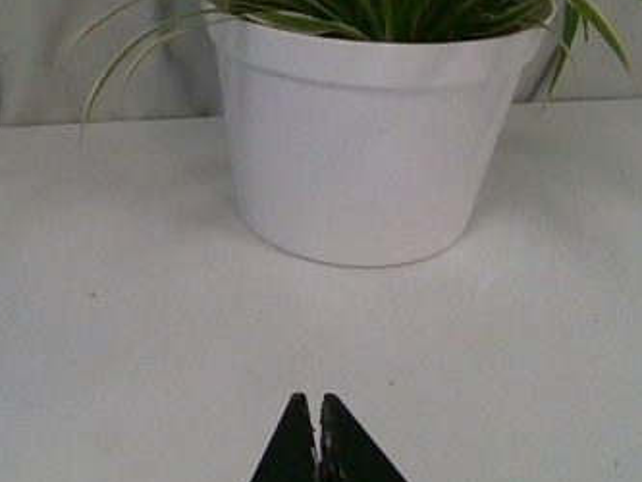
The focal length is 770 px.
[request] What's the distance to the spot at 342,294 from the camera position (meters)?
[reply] 0.408m
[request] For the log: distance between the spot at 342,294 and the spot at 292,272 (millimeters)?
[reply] 31mm
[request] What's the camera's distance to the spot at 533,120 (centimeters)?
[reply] 62.1cm
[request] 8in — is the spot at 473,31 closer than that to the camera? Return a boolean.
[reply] False
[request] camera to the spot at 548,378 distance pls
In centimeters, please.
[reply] 36.2cm
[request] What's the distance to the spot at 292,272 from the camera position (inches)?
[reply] 16.5in
